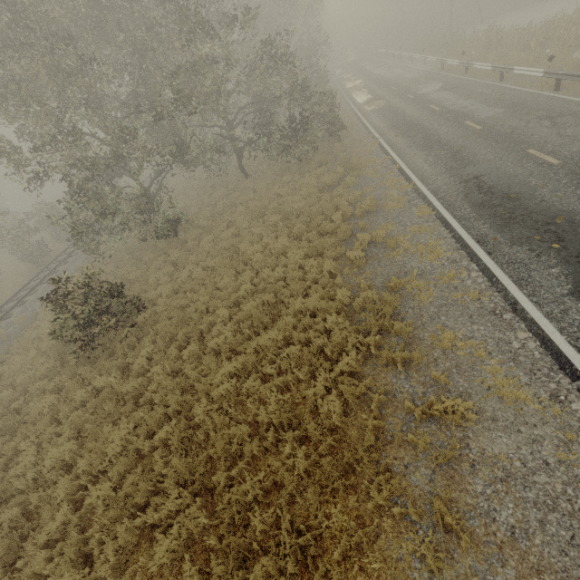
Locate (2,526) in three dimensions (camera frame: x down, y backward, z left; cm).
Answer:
(523, -643, 638)

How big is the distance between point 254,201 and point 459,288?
12047 millimetres

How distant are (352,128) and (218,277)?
16.9 m

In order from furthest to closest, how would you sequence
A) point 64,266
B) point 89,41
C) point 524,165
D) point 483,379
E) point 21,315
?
point 64,266, point 21,315, point 89,41, point 524,165, point 483,379

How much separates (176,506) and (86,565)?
2.16m

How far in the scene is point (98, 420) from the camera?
26.3 ft

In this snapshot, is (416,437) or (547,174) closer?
(416,437)

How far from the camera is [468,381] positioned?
557 cm

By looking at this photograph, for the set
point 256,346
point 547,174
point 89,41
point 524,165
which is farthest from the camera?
point 89,41

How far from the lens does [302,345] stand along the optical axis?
7.96 m

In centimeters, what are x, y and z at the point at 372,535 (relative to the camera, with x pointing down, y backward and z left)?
(384, -455, -129)

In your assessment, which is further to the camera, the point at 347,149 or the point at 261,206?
the point at 347,149

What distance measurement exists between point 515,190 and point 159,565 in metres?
12.6

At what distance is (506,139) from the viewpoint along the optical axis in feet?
37.7

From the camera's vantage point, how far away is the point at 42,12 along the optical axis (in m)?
9.23

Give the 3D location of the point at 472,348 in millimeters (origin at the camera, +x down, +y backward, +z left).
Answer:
(1214, -6023, -3793)

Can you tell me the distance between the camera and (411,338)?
670 centimetres

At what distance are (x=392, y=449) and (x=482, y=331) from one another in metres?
3.19

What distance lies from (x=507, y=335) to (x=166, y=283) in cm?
1306

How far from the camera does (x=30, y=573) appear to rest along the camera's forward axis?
566 cm

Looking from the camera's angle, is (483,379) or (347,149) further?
(347,149)

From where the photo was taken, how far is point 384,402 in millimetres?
5863

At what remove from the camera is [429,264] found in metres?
8.28
